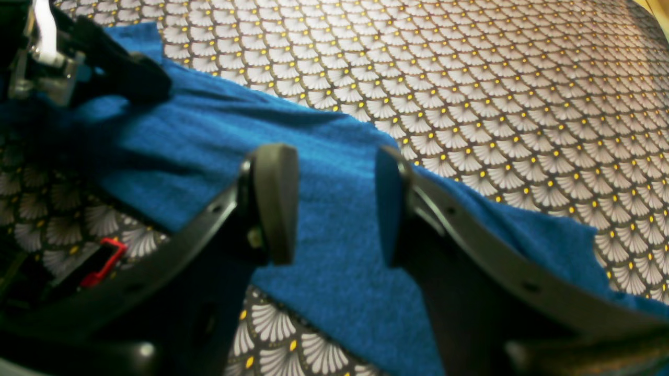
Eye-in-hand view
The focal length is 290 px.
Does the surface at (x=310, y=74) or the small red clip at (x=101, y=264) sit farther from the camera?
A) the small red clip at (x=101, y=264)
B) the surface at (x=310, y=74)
B

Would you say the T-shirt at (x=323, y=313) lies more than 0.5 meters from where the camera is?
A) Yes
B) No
B

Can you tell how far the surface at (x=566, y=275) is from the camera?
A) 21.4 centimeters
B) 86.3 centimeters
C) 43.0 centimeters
A

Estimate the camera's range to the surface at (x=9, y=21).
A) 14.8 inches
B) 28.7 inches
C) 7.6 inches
C

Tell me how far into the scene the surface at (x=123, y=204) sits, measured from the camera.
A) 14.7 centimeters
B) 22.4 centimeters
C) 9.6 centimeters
B

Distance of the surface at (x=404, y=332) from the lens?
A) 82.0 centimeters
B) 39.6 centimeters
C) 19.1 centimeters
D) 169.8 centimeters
C

